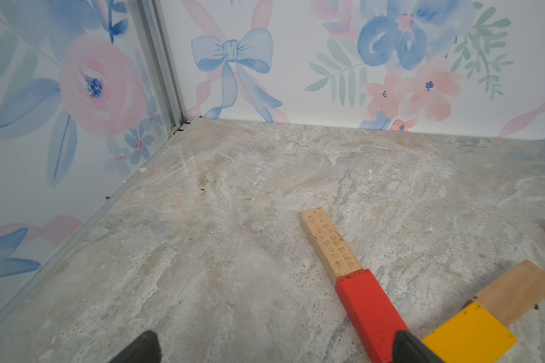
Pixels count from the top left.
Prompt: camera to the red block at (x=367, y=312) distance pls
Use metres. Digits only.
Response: 0.173

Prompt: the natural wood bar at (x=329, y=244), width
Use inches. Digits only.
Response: 1.1

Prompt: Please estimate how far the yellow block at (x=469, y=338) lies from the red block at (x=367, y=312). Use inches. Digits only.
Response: 2.5

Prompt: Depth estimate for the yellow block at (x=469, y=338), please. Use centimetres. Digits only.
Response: 15.9

